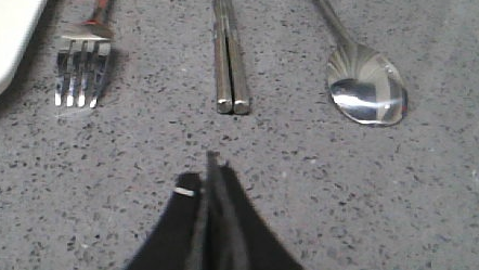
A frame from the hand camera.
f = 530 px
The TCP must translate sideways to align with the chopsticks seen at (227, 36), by 10 millimeters right.
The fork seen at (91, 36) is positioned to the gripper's left.
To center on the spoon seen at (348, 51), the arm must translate right.
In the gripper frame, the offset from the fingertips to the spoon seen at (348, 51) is 74 millimeters right, 21 millimeters down and 169 millimeters forward.
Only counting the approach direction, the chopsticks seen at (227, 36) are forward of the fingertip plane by 168 millimeters.
